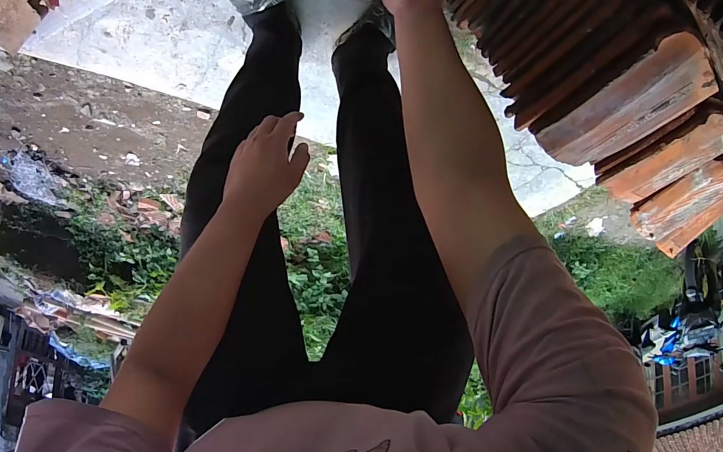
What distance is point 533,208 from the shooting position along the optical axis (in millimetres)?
1651

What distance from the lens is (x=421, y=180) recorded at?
15.73 inches

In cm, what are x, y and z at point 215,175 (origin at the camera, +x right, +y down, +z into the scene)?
(-20.4, -6.9, 51.3)

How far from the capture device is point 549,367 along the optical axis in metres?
0.237

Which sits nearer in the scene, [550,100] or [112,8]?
[550,100]

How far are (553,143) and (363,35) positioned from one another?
0.477 metres

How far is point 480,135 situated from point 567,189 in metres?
1.373

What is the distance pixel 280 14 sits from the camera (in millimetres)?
679

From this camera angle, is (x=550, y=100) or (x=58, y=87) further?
(x=58, y=87)

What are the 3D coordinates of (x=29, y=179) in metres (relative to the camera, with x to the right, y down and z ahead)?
(-1.487, -0.176, 1.264)

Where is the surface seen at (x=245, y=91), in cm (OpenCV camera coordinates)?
(-19.7, -23.3, 61.8)

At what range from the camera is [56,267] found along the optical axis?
158.1 centimetres

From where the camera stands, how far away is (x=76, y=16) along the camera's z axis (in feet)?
1.917

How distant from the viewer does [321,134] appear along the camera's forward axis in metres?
1.147

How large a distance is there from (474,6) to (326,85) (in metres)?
0.512

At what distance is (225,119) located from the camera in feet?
1.978

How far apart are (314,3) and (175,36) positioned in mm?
352

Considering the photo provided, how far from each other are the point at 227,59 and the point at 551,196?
140.5 cm

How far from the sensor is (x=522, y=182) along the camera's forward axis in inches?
57.75

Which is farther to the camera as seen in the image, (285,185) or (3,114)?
(3,114)

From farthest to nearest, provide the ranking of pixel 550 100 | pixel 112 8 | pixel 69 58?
pixel 69 58, pixel 112 8, pixel 550 100

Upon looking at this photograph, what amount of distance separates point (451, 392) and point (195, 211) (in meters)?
0.464

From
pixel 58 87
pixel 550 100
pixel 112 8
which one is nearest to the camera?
pixel 550 100
